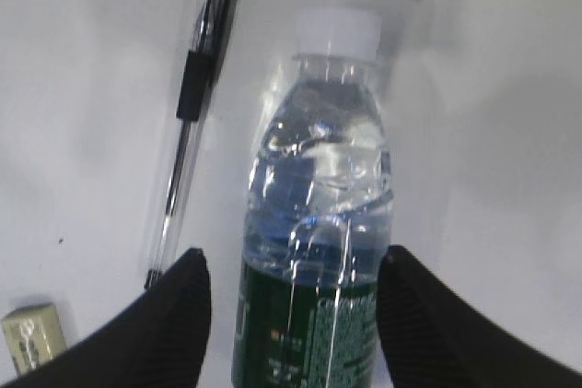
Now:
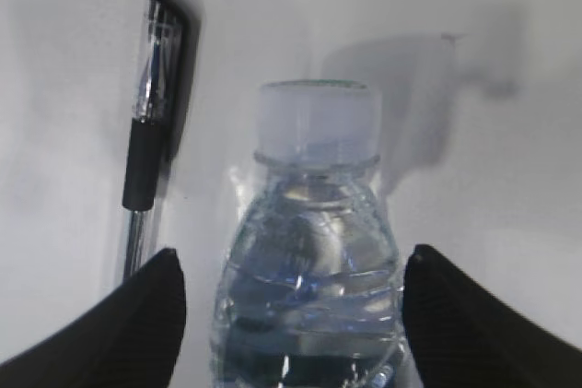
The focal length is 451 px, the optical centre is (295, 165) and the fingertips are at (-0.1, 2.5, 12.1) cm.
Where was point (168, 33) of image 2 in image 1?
out of view
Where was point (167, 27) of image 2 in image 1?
out of view
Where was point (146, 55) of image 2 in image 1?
[202, 2]
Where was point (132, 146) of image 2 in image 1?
[186, 72]
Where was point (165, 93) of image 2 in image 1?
[213, 32]
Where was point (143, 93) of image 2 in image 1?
[198, 30]
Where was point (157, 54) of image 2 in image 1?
[209, 2]
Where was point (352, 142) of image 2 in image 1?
[361, 44]
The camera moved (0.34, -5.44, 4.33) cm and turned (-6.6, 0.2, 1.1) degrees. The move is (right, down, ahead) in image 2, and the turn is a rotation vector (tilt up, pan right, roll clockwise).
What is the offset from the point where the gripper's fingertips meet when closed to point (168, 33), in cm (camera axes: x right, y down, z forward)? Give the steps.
Match in image 1: out of view, so can't triangulate
Depth ≈ 13.3 cm
Right of the camera = (x - centre x) × depth / focal length = (168 - 295) × 13.3 / 451 = -3.7 cm
Down from the camera = (y - centre y) × depth / focal length = (33 - 165) × 13.3 / 451 = -3.9 cm
Offset = (right, down, depth) - fingertips = (-3.7, -3.9, 13.3) - (-0.1, 2.5, 12.1) = (-3.6, -6.4, 1.2) cm
Between the fingers? no
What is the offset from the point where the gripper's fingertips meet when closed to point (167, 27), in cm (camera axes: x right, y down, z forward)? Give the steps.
Match in image 1: out of view, so can't triangulate
Depth ≈ 13.2 cm
Right of the camera = (x - centre x) × depth / focal length = (167 - 295) × 13.2 / 451 = -3.7 cm
Down from the camera = (y - centre y) × depth / focal length = (27 - 165) × 13.2 / 451 = -4.0 cm
Offset = (right, down, depth) - fingertips = (-3.7, -4.0, 13.2) - (-0.1, 2.5, 12.1) = (-3.6, -6.5, 1.1) cm
Between the fingers? no
